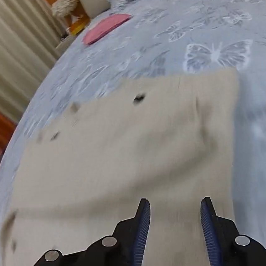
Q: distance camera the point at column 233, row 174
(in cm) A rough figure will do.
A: 18 cm
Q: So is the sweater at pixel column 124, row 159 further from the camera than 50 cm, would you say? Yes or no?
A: no
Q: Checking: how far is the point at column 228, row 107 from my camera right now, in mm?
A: 215 mm
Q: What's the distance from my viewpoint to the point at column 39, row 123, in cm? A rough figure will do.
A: 62 cm
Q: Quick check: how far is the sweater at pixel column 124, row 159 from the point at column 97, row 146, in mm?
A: 73 mm
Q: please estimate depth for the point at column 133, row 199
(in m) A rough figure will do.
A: 0.21 m
